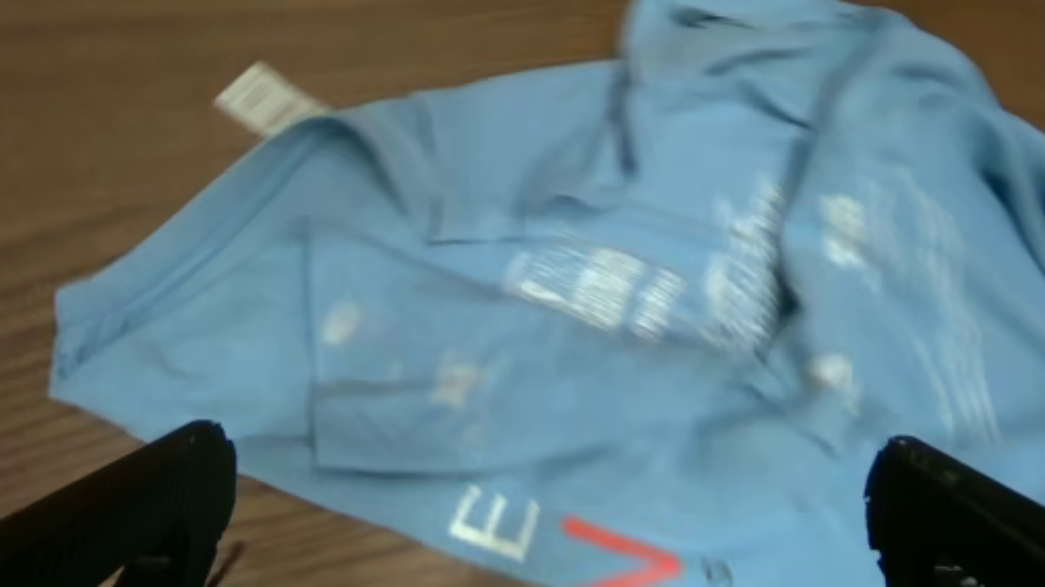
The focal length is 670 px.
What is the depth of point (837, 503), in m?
0.328
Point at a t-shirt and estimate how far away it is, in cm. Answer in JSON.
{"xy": [561, 309], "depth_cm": 32.4}
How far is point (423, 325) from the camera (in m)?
0.299
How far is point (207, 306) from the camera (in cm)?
28.1
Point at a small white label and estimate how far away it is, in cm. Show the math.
Position in the image: (261, 100)
Edges: (254, 130), (287, 83)
Size in the image = sqrt((287 - 254)**2 + (130 - 83)**2) = 57 px
Physical size ~ 2.8 cm
Depth = focal length * physical size / size in the image = 670 * 2.8 / 57 = 32.9 cm
